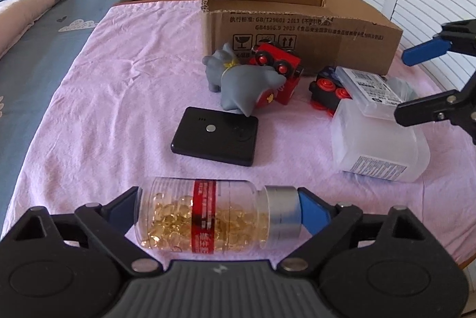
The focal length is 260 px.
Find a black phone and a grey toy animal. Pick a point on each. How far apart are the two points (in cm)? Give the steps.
Black phone: at (221, 136), depth ≈ 21.2 cm
Grey toy animal: at (246, 87), depth ≈ 21.5 cm
Gap in the image plane ≈ 4.7 cm
Depth gap = 21.5 − 21.2 = 0.3 cm
Total distance = √(gap in the image plane² + depth gap²) = √(4.7² + 0.3²) = 4.7 cm
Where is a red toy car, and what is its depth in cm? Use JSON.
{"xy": [267, 54], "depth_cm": 23.1}
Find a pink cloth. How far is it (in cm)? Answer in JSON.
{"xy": [105, 132], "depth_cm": 22.2}
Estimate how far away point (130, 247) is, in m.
0.068
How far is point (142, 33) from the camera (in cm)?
35.6
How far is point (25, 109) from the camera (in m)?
0.355
